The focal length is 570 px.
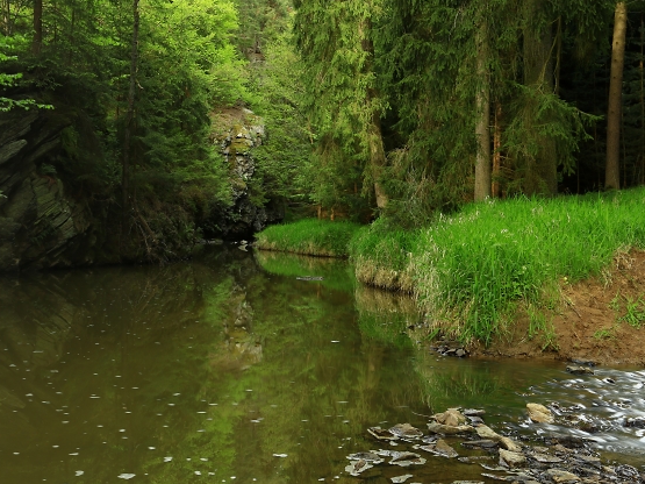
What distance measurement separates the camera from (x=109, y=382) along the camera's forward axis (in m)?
6.89

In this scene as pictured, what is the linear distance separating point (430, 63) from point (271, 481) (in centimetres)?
1223

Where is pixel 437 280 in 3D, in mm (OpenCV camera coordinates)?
(1792, 613, 9274)

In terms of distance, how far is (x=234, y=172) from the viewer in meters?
34.6

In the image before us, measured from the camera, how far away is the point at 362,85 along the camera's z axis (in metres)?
17.8

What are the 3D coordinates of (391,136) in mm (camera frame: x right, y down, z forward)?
(2236, -3494, 19332)

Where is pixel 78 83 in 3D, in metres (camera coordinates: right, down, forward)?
(-7.74, -5.04, 17.50)

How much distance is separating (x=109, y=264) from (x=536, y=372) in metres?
17.4

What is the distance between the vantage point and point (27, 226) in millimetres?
17432

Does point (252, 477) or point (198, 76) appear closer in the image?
point (252, 477)

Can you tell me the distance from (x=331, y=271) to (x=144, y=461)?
1510 cm

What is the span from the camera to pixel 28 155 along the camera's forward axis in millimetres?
17051

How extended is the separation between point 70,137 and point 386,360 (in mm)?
15526

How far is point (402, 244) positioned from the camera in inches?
567

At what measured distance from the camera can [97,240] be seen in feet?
67.4

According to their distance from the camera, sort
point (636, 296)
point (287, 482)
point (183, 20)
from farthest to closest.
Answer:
point (183, 20)
point (636, 296)
point (287, 482)

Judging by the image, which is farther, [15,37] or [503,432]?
[15,37]

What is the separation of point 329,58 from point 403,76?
3.96 m

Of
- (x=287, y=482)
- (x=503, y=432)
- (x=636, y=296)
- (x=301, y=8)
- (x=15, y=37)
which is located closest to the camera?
(x=287, y=482)

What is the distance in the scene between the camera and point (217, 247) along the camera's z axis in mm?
32655

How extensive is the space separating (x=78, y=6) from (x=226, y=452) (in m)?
17.2

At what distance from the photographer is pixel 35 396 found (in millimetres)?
6247

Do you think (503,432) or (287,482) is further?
(503,432)
